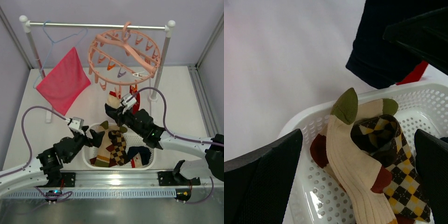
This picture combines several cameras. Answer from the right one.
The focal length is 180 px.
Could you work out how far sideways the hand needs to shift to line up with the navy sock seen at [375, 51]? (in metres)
0.019 m to the right.
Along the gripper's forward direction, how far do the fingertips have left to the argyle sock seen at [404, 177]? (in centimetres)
2.6 cm.
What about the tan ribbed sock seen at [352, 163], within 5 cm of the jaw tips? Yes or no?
No.
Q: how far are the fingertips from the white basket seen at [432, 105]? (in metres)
0.281 m.
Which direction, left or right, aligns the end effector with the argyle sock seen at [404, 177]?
Right.
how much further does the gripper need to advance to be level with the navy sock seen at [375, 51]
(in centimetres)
9.3 cm.
